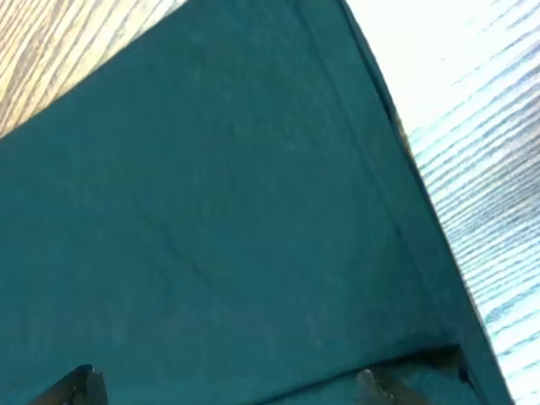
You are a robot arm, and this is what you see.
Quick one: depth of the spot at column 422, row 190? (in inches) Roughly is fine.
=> 9
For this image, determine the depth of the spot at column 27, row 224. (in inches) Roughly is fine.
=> 13
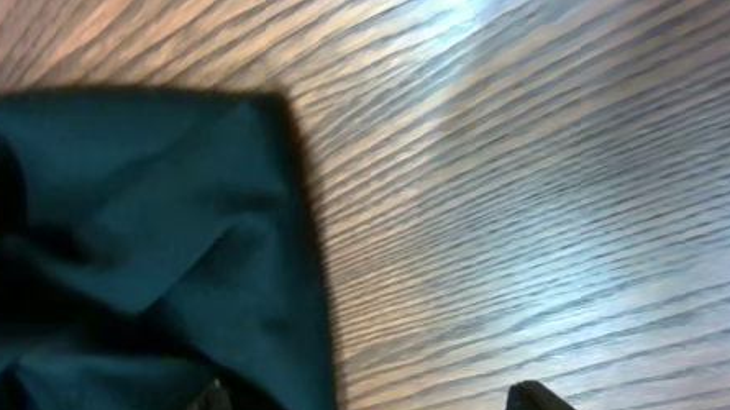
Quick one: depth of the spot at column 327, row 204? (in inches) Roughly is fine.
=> 8
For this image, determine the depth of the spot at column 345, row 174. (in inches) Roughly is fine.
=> 7
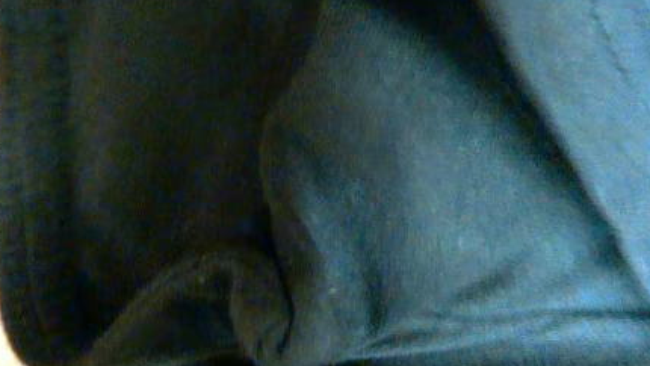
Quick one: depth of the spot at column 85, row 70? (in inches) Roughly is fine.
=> 3
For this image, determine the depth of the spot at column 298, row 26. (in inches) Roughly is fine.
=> 4
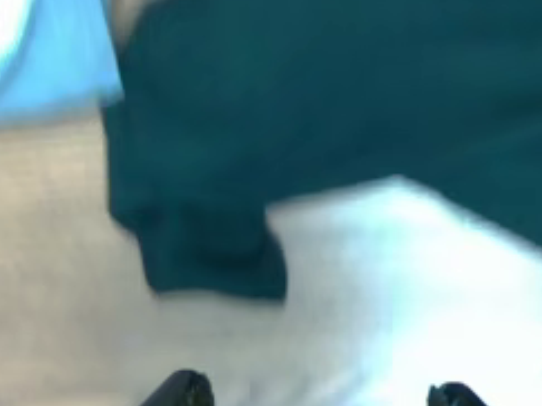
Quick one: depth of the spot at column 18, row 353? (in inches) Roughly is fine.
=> 18
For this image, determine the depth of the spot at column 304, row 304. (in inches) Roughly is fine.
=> 17
